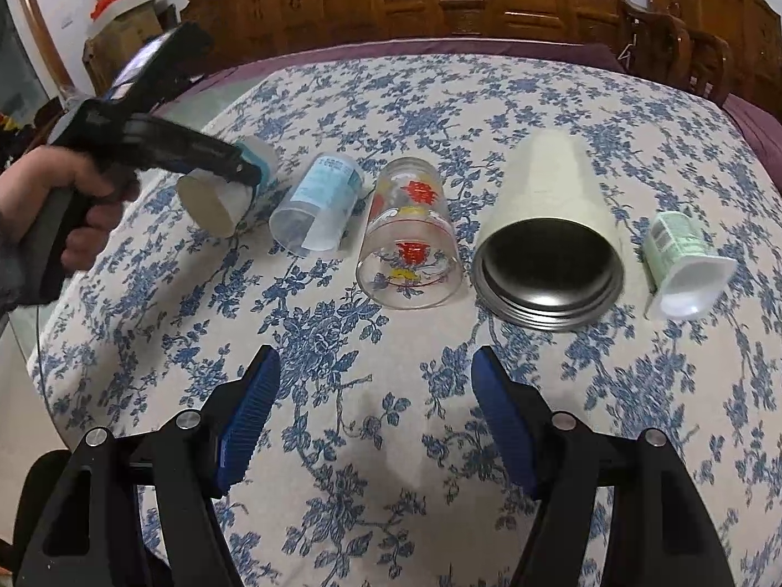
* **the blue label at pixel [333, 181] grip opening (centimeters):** 4.6
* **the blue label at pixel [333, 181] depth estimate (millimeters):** 266
